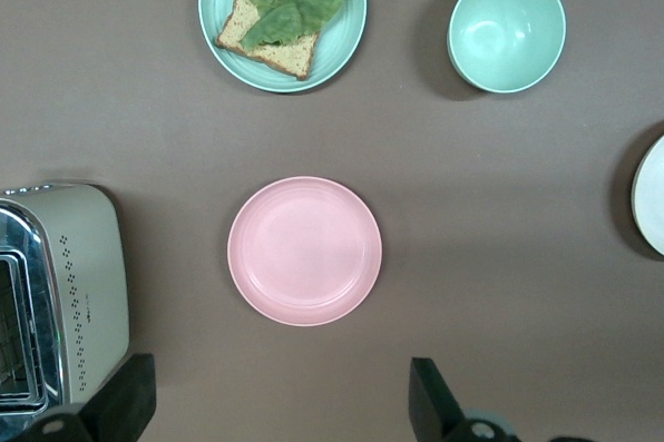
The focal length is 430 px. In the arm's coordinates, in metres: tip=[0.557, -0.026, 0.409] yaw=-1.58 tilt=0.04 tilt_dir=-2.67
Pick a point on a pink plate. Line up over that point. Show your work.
Pink plate: pixel (303, 239)
Going straight down, the gripper lands at: (297, 226)
Offset right in the image ≈ 0.008 m
Offset up in the image ≈ -0.017 m
Image right, in the arm's axes = (cos(yaw), sin(yaw)) = (cos(-1.58), sin(-1.58)) = (-0.009, -1.000)
Image up, in the arm's axes = (-sin(yaw), cos(yaw)) = (1.000, -0.009)
Move = offset right × image right + offset up × image up = 0.008 × (-0.009, -1.000) + (-0.017) × (1.000, -0.009) = (-0.017, -0.008) m
New position = tip + move = (0.557, -0.026) + (-0.017, -0.008) = (0.540, -0.034) m
Distance to move = √((-0.017)² + (-0.008)²) = 0.019 m
Lined up before the move (within 0.02 m)? 0.019 < 0.02, so yes
